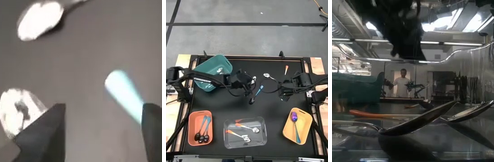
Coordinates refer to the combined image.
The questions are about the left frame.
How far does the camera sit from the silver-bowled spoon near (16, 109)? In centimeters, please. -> 24.8 cm
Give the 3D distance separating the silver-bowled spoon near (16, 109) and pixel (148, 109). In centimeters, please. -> 16.6 cm
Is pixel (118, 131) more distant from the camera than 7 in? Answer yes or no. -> Yes
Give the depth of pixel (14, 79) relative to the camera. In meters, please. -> 0.264 m
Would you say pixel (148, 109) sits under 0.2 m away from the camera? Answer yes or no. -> Yes
